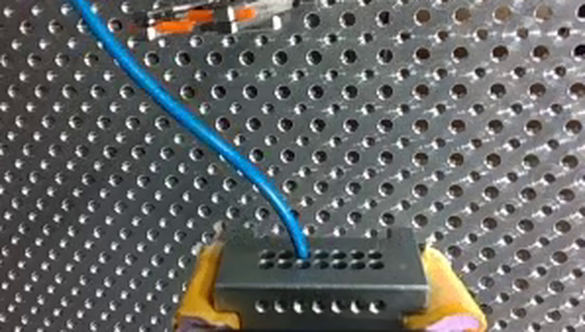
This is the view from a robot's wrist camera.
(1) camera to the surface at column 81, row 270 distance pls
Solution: around 0.433 m
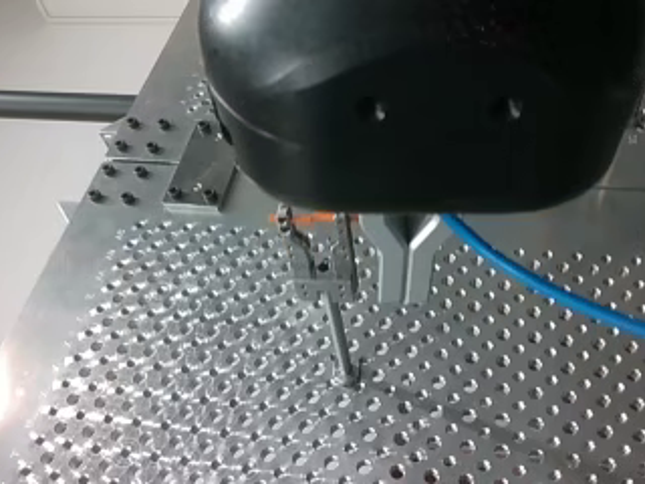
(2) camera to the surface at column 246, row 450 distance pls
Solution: around 0.381 m
